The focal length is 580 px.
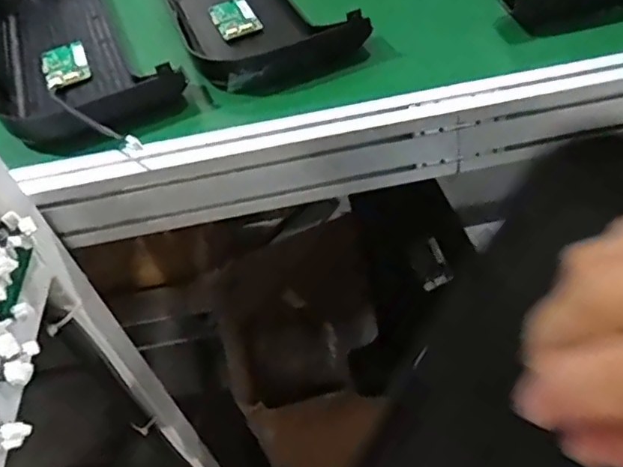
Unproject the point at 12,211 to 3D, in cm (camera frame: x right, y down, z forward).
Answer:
(-24.8, -2.1, 49.6)

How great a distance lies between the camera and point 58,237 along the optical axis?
0.584 meters

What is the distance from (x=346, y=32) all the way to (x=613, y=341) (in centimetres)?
49.4

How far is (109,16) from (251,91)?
12.29 inches

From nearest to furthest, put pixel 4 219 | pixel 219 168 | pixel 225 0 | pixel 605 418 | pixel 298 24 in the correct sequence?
pixel 605 418, pixel 4 219, pixel 219 168, pixel 298 24, pixel 225 0

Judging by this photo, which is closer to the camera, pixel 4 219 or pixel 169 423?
pixel 4 219

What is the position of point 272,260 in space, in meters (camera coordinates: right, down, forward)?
(-0.070, 0.047, 1.077)

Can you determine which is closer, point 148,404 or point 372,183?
point 372,183

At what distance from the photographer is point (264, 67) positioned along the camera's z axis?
0.569 metres

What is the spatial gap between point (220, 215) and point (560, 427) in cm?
47.4

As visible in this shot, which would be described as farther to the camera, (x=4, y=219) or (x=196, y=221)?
(x=196, y=221)

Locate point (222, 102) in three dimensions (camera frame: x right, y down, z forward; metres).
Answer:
(-0.092, -0.138, 0.597)

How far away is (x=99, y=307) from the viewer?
656mm

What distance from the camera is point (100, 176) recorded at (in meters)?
0.549

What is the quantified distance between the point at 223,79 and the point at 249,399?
47.8cm

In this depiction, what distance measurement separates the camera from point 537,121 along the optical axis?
0.538 metres

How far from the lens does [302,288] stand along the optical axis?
108.6 cm

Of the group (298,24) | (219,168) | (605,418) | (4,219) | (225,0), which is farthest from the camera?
(225,0)

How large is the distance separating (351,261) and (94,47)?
1.789 ft

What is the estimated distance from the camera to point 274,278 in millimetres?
1089

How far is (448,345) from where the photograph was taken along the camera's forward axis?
41.06 inches

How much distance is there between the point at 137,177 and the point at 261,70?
159 mm

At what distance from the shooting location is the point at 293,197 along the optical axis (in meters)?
0.595
